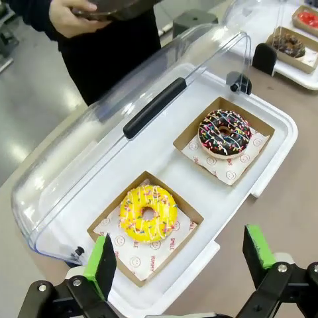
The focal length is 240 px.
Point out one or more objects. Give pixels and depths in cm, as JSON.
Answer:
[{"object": "chocolate sprinkled donut", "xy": [224, 133], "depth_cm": 42.0}, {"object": "yellow sprinkled donut", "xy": [148, 212], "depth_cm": 38.9}, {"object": "white plastic tray", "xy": [278, 135], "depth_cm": 41.2}]

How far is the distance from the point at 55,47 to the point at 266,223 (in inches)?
110.61

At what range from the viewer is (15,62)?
2.43 metres

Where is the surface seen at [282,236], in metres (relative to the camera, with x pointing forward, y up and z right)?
(0.346, -0.128, 0.204)

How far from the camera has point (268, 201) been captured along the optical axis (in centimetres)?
37.8

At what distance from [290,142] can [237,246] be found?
0.688ft

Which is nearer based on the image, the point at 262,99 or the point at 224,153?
the point at 224,153

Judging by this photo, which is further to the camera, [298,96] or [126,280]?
[298,96]

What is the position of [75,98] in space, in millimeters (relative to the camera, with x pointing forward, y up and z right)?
(1920, 515, -712)

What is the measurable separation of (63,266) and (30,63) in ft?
8.77

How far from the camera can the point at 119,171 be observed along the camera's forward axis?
0.45 meters

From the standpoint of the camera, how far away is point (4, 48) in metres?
2.49

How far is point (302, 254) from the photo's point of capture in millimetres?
326

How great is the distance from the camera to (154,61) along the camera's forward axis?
0.33 metres

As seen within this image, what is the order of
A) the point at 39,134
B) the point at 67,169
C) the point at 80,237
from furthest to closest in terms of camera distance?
the point at 39,134 → the point at 80,237 → the point at 67,169

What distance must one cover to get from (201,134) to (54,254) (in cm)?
30.3

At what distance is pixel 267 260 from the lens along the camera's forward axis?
0.315 feet

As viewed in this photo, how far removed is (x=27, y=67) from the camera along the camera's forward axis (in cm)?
231.4
